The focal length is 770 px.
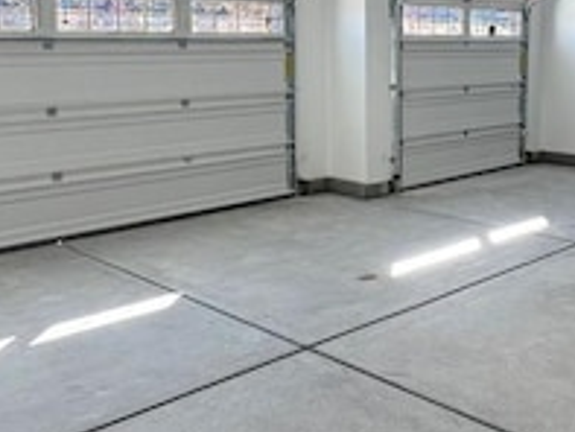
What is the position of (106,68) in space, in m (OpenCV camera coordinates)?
(-1.34, -1.17, 6.18)

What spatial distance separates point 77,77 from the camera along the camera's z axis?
605 centimetres

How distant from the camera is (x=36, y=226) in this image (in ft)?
19.9

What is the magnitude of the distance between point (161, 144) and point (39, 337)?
2.57 meters

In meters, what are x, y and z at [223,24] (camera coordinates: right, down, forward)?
(-0.52, -1.70, 6.81)

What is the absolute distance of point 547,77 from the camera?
9.12 m

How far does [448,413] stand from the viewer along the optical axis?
10.5ft

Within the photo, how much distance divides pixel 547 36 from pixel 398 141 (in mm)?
2911

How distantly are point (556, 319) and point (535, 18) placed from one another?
601 centimetres

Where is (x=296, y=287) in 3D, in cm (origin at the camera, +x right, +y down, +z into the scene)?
(9, 42, 490)

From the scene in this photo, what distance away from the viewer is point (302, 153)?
24.8ft

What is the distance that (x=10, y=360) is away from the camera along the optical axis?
13.3 feet

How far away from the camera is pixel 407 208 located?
7.00 meters

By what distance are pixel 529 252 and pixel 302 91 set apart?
296 cm

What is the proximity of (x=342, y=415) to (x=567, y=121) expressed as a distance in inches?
271

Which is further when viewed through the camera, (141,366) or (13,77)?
(13,77)

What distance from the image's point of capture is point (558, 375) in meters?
3.49

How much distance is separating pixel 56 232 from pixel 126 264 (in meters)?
0.90

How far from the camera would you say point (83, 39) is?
6.01 m
